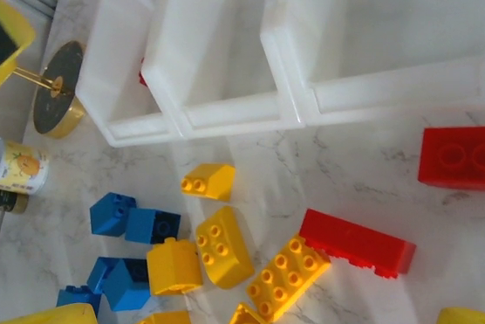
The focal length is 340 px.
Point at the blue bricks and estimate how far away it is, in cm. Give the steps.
Position in the image: (116, 213)
Endpoints: (108, 236), (115, 193)
Size in the image = √((115 - 108)² + (236 - 193)²) = 44 px
Actual size ≈ 4.8 cm
Depth = focal length × actual size / size in the image = 340 × 4.8 / 44 = 37.1 cm
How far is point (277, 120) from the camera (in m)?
0.248
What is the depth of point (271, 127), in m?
0.255
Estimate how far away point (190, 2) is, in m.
0.297
